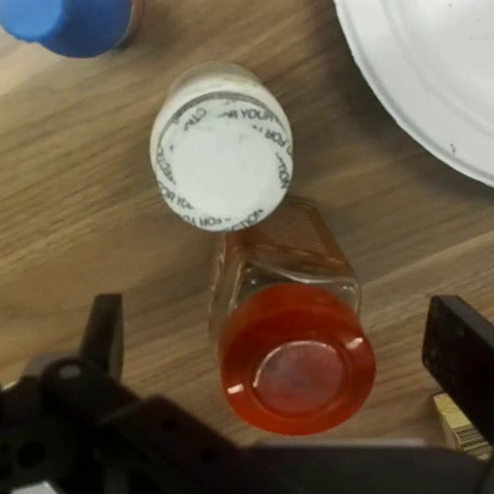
<question>Edge to edge, how wide is the orange lid, in meters? A rough figure will do. Number only.</question>
<answer>0.04</answer>
<question>The orange lid located at (295, 351) and the white plate located at (461, 21): distance, in meters? A rough figure will do. Number only.</question>
<answer>0.15</answer>
<question>From the camera's point of view, which is nearer: the white plate or the orange lid?</question>
<answer>orange lid</answer>
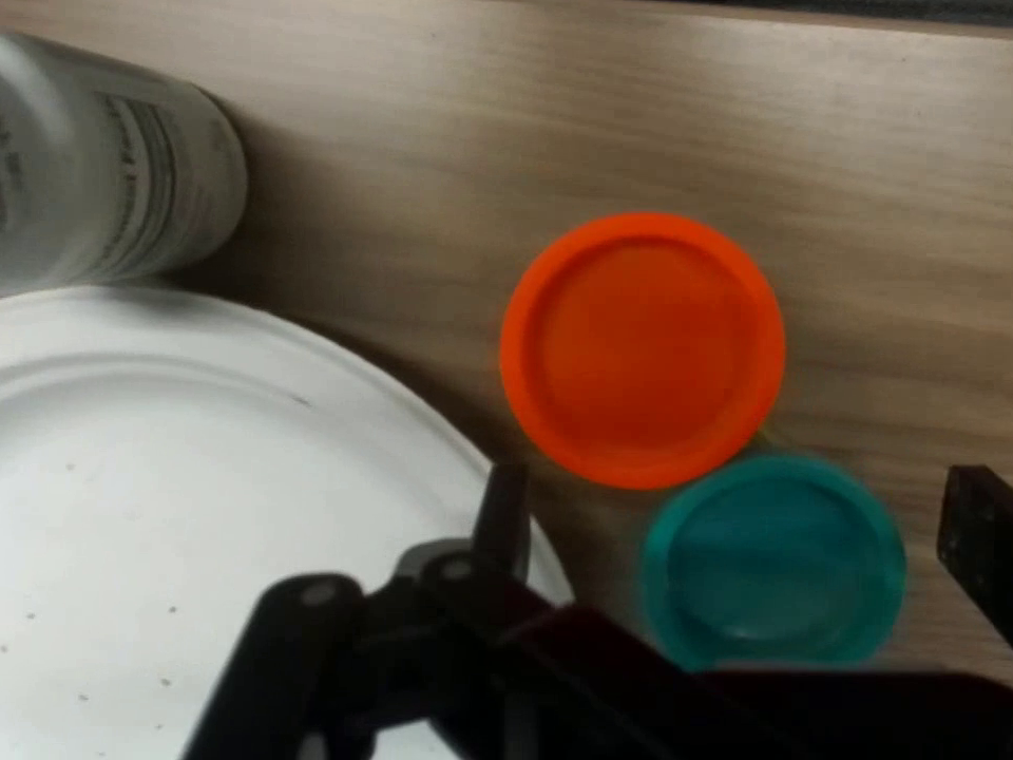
<question>The white bottle located at (79, 167) and the orange lid located at (643, 339): distance, in meters? A rough figure will do. Number only.</question>
<answer>0.10</answer>
<question>From the camera's point of view, which is nearer: the orange lid or the white plate?</question>
<answer>orange lid</answer>
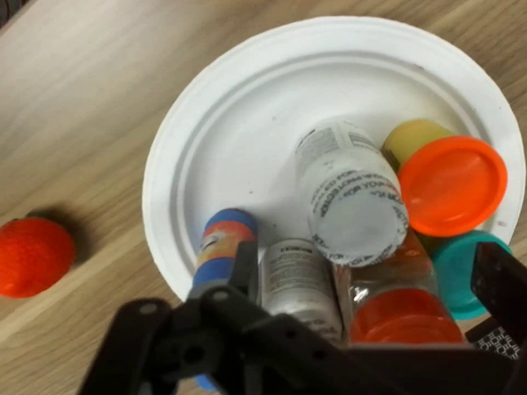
<question>The white bottle located at (346, 177) and the white plate located at (361, 69): distance, in meters? A rough figure will do. Number only.</question>
<answer>0.07</answer>
<question>From the camera's point of view, which is nearer: the white plate or the white bottle located at (346, 177)?</question>
<answer>white bottle</answer>
